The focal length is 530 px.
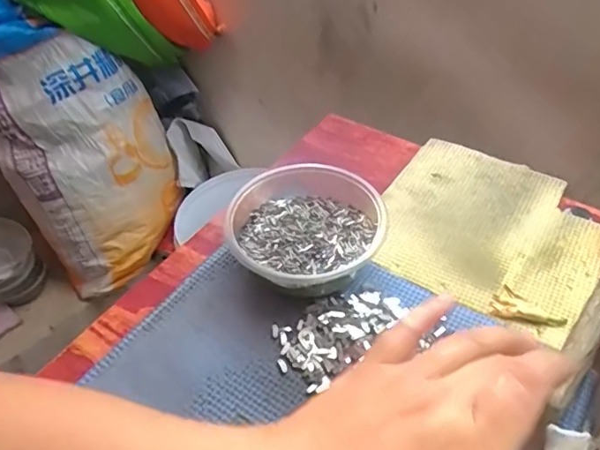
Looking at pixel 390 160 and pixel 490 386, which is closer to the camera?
pixel 490 386

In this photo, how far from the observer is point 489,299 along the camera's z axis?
374mm

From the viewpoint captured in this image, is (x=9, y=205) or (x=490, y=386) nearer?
(x=490, y=386)

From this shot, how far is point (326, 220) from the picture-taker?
0.403m

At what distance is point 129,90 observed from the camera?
0.997 metres

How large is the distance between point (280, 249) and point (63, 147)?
27.22 inches

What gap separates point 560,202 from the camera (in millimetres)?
445

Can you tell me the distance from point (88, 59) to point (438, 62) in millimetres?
604

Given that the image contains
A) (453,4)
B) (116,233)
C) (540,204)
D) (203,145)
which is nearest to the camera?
(540,204)

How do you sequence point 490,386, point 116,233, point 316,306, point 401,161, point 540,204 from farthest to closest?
point 116,233, point 401,161, point 540,204, point 316,306, point 490,386

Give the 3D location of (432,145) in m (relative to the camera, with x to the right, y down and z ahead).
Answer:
(0.128, -0.077, 0.507)

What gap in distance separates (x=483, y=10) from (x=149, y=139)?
0.677 meters

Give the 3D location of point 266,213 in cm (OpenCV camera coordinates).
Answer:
(-2.6, -0.9, 40.9)

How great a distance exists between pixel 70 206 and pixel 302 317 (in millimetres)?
730

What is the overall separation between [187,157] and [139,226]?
249 millimetres

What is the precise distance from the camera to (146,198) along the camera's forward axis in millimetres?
960

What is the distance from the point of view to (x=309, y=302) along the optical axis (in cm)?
37.0

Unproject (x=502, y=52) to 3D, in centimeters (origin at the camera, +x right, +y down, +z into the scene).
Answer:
(23.2, -19.7, 60.1)

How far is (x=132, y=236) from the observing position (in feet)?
3.267

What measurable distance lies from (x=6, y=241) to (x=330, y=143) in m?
0.768

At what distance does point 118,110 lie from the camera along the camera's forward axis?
3.092 ft

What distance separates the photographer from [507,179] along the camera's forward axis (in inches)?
18.34

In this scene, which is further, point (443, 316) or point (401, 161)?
point (401, 161)
